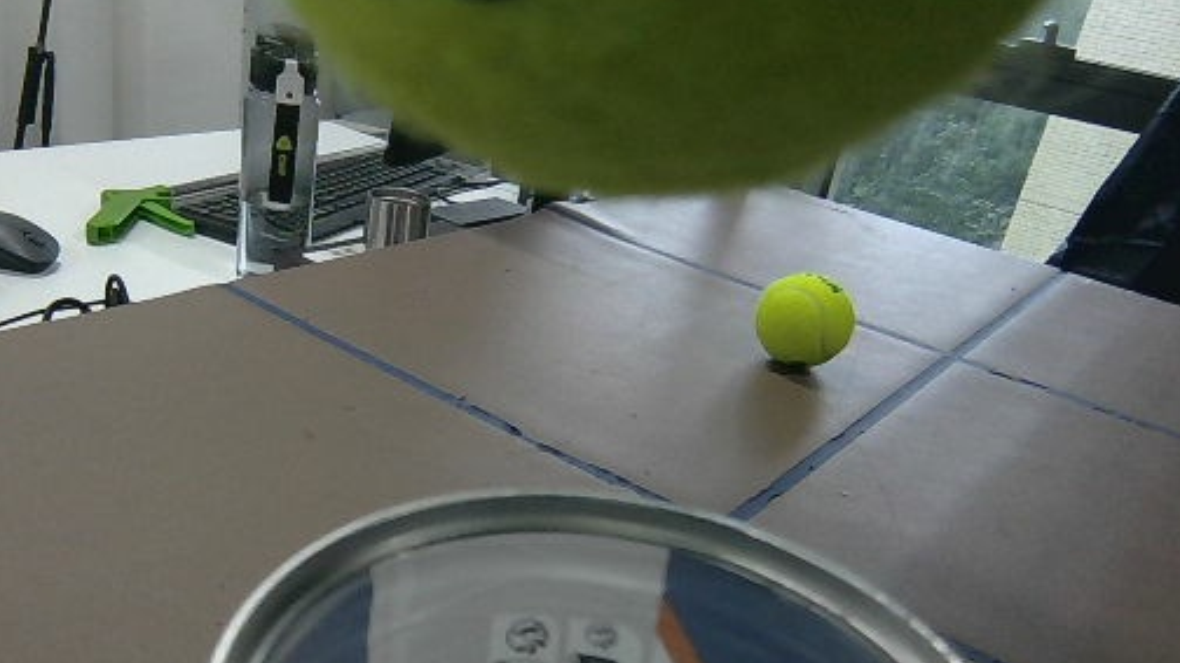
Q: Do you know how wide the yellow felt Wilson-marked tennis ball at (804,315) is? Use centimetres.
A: 6.4
